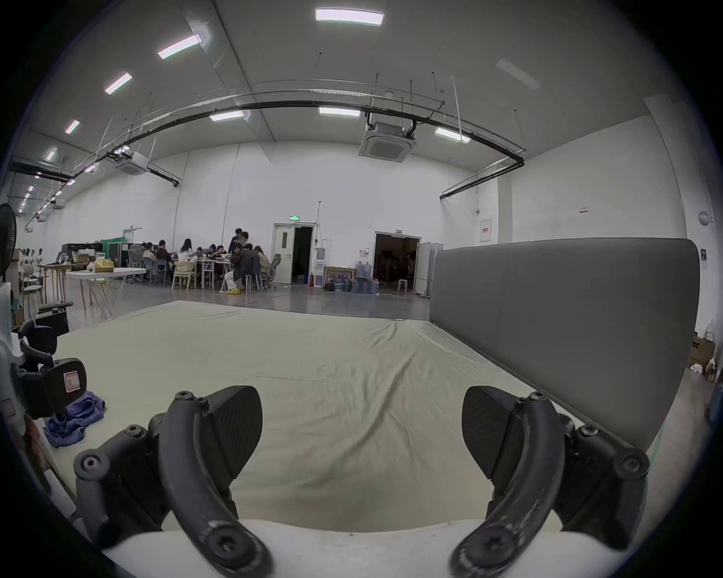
Operator: Point (362, 162) or point (521, 297): which one is nearer the camera?
Robot: Point (521, 297).
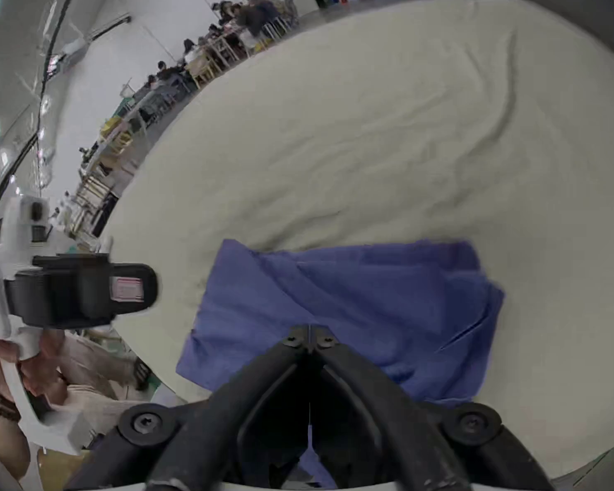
Operator: Point (201, 56) or point (374, 242): which one is nearer the camera?
Robot: Point (374, 242).
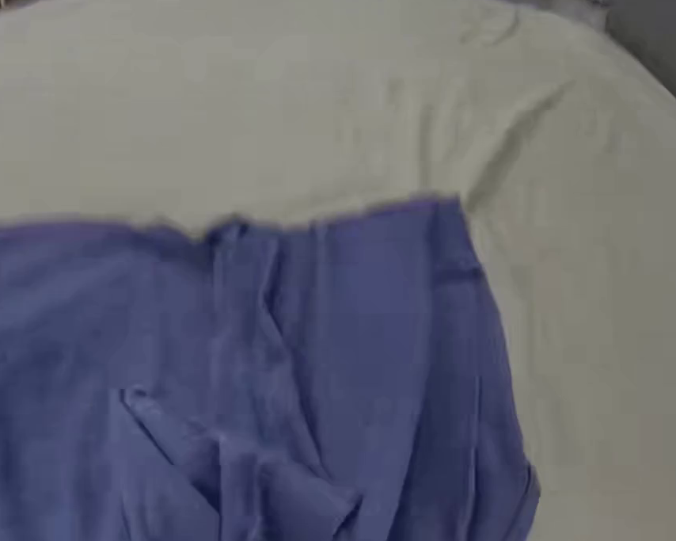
Operator: Point (326, 485) or point (514, 93): which one is nearer the camera?
Robot: Point (326, 485).
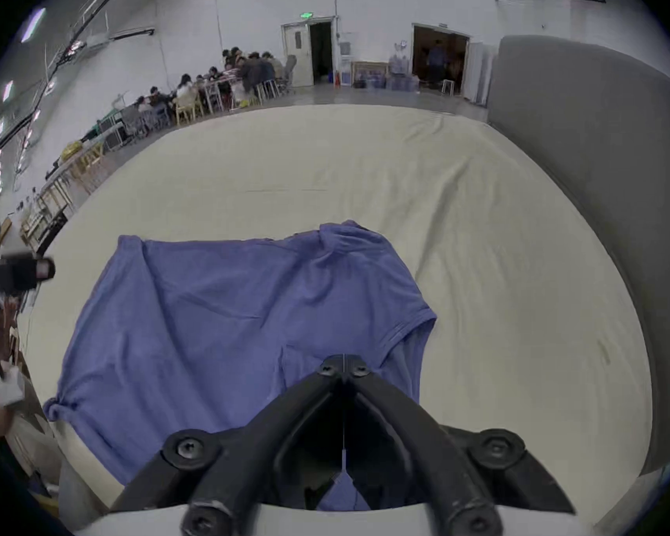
Operator: Point (468, 356) or point (354, 176): which one is nearer the camera?
Robot: Point (468, 356).
